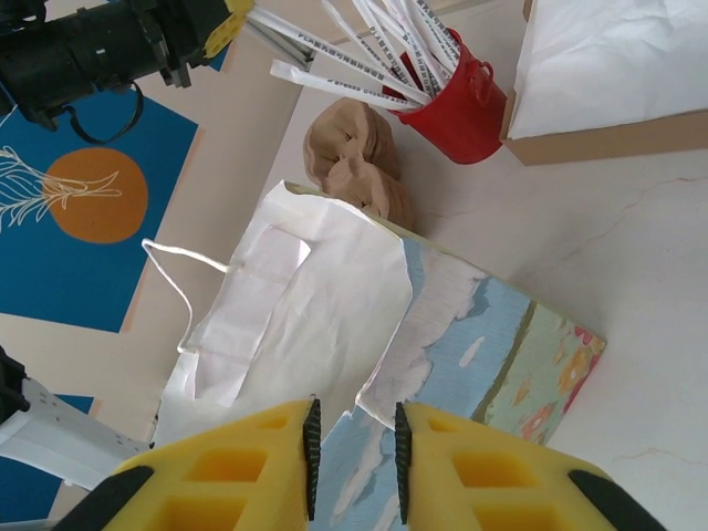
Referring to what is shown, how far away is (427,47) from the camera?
429 mm

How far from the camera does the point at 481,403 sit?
256mm

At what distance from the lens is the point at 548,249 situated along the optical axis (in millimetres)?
407

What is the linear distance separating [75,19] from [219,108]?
53.2 centimetres

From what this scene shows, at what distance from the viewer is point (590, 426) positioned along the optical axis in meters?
0.341

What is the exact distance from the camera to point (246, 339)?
0.312m

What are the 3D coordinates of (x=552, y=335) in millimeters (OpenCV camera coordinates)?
(133, 47, 287)

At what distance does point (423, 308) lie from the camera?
19.7cm

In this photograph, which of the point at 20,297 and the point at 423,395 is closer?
the point at 423,395

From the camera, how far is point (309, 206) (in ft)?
0.885

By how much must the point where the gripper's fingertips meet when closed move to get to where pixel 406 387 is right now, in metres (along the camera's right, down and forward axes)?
(0.024, 0.023, 0.107)

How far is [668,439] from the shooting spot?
0.305 meters

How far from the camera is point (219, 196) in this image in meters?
0.868

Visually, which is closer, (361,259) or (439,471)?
(439,471)

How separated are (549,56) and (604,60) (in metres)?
0.055

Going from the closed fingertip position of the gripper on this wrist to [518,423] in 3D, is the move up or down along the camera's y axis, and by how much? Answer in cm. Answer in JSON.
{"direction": "down", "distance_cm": 7.6}

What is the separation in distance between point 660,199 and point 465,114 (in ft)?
0.607

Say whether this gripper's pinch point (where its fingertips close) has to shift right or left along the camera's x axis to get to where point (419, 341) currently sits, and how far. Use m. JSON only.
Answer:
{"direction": "right", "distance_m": 0.030}

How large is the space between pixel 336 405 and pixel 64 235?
0.594 meters

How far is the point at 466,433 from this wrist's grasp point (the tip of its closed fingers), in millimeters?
27

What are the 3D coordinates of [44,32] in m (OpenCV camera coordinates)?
(-0.226, -0.171, 0.317)

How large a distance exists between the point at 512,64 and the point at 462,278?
0.397 meters

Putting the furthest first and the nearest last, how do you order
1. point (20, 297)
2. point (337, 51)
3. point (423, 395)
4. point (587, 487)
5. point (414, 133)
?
point (20, 297) > point (414, 133) > point (337, 51) > point (423, 395) > point (587, 487)

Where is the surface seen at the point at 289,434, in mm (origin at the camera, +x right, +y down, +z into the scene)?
(-11, 29, 75)

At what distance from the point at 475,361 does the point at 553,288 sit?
19.5 centimetres

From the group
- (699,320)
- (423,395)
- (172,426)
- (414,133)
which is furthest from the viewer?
(414,133)

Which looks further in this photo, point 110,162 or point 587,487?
point 110,162
